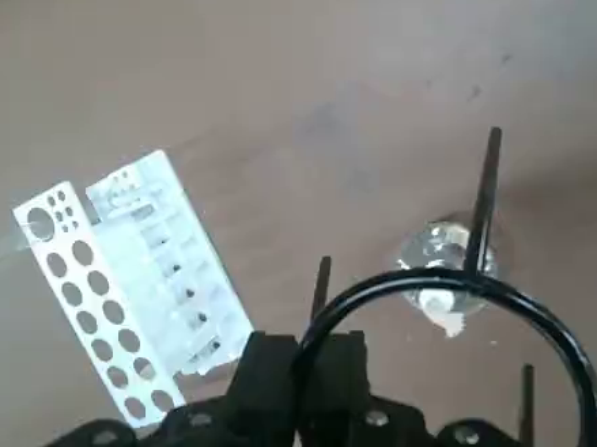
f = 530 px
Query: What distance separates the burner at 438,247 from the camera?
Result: about 43.6 cm
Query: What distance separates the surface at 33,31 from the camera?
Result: about 52.4 cm
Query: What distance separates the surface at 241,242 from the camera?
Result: about 50.8 cm
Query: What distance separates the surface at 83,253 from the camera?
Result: about 45.6 cm
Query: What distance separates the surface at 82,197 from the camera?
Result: about 56.1 cm
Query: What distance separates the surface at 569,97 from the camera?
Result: about 36.8 cm
